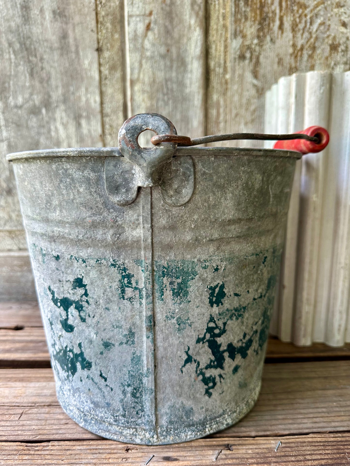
Tell me how wide the galvanized bucket is. About 11.2in
Wider than 5in? I mean the metal ear bracket. Return a boolean. False
What depth does the camera see the galvanized bucket at? About 14.2in
